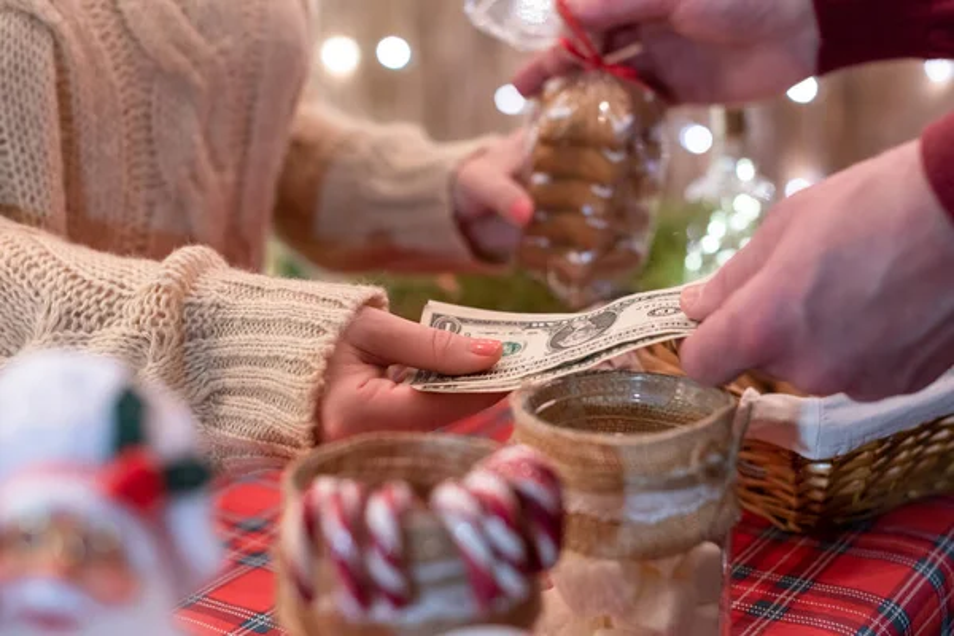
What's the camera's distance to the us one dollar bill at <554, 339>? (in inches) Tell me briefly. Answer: The depth of the us one dollar bill at <554, 339> is 31.6 in.
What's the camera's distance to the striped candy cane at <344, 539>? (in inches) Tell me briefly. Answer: The depth of the striped candy cane at <344, 539> is 19.9 in.
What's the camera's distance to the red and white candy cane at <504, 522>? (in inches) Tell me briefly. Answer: The depth of the red and white candy cane at <504, 522> is 20.1 in.
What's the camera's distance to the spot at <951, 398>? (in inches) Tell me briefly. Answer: The depth of the spot at <951, 398> is 32.2 in.
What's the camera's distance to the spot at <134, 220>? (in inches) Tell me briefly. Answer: The depth of the spot at <134, 220> is 39.9 in.
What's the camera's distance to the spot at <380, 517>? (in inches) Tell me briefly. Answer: The depth of the spot at <380, 517> is 19.9 in.
